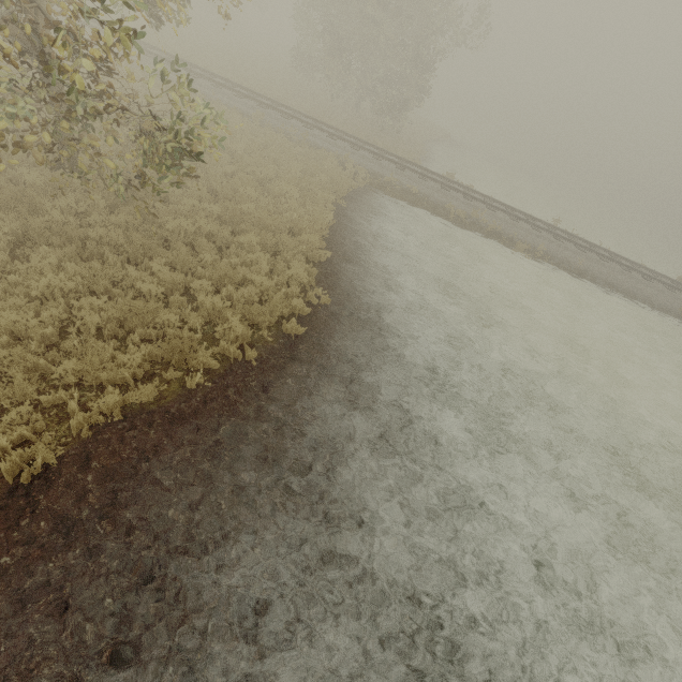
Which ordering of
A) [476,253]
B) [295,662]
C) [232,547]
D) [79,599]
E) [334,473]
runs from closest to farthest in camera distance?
1. [79,599]
2. [295,662]
3. [232,547]
4. [334,473]
5. [476,253]

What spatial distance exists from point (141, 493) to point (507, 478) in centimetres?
678

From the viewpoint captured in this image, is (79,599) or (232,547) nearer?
(79,599)

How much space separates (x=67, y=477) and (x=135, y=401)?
1.22m

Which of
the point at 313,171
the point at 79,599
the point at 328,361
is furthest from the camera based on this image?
the point at 313,171

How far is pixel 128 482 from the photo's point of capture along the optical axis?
188 inches

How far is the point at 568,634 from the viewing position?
5454 mm

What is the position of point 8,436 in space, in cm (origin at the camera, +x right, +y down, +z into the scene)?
(-429, 123, 441)

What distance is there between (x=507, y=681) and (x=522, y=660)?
1.40 ft

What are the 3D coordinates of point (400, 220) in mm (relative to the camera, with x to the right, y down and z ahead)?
(2742, -5567, 15801)

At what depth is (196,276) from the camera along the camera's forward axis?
810 centimetres

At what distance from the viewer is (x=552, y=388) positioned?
408 inches

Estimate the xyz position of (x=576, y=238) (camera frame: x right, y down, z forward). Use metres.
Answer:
(14.26, -6.22, 20.82)

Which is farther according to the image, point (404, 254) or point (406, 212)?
point (406, 212)

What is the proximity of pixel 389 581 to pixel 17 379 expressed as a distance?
607cm

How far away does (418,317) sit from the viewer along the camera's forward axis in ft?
34.1

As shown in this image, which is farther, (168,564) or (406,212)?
(406,212)

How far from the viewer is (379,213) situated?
15391 mm

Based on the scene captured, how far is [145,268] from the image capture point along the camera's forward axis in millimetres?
7867

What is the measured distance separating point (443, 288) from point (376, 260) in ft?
8.69

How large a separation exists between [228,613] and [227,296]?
5892mm

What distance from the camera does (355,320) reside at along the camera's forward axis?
9171 mm

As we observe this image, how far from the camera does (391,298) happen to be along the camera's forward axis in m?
10.6
